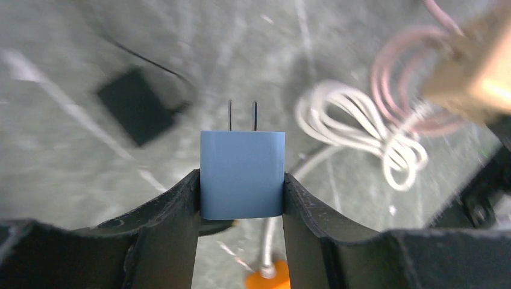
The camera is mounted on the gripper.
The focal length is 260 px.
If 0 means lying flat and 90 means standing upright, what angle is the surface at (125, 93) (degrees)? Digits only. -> 0
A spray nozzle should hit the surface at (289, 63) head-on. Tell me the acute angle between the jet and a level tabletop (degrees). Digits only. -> 90
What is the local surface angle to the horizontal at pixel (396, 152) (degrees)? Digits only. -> 30
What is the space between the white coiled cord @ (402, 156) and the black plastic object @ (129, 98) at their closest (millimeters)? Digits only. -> 114
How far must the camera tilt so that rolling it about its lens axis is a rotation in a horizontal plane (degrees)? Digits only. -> 25
